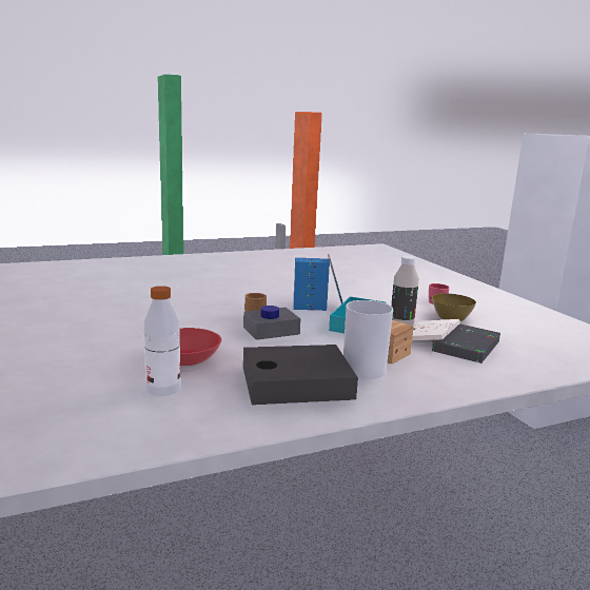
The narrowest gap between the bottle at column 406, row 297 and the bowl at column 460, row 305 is 0.058 m.
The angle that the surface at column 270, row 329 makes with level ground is 90 degrees.
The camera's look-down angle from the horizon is 17 degrees.
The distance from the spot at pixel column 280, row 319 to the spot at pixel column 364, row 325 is 0.240 m.
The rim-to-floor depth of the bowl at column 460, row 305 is 0.040 m.
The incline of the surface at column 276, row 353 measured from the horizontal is 0 degrees.
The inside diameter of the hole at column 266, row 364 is 0.034 m.
